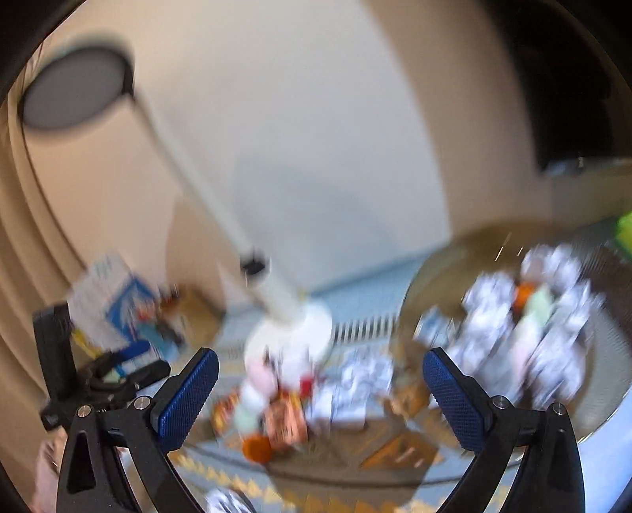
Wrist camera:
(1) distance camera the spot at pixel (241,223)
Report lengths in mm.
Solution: 368
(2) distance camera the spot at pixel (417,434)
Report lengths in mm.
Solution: 196
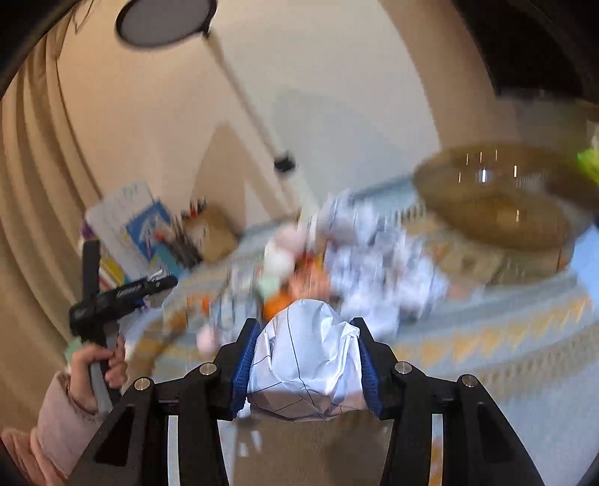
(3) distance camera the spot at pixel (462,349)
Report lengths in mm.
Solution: 137
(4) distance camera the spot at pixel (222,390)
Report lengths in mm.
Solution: 67
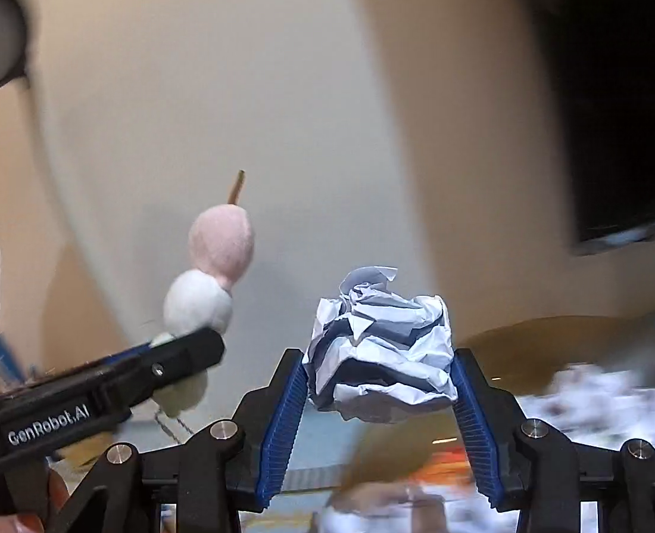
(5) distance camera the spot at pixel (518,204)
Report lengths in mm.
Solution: 312
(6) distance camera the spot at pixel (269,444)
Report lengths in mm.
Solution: 79
